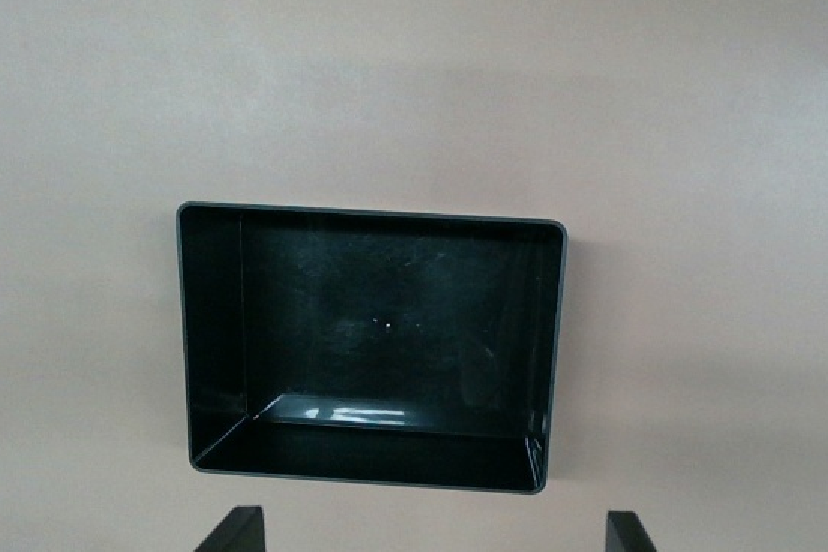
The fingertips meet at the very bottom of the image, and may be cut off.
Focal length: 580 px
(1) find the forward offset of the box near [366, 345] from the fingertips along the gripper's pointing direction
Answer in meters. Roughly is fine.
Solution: Roughly 0.43m.
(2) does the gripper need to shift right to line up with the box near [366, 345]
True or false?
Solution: False.
